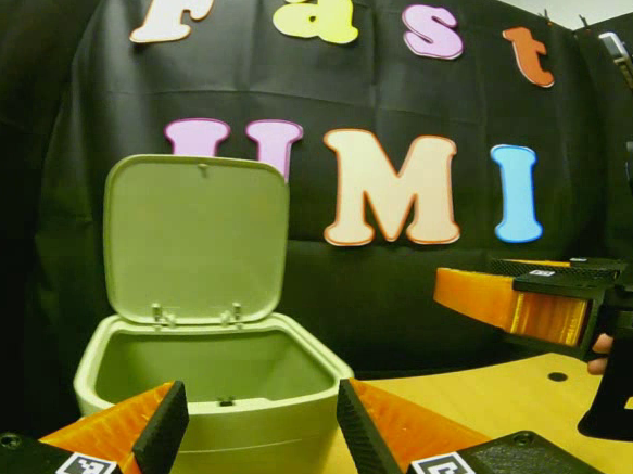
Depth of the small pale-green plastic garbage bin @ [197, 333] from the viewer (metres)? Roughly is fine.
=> Estimated at 0.34 metres.
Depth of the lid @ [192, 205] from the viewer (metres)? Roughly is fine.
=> Estimated at 0.34 metres.
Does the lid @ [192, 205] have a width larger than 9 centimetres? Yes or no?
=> yes
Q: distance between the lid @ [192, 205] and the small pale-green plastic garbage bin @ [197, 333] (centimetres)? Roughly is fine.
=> About 16 centimetres apart.
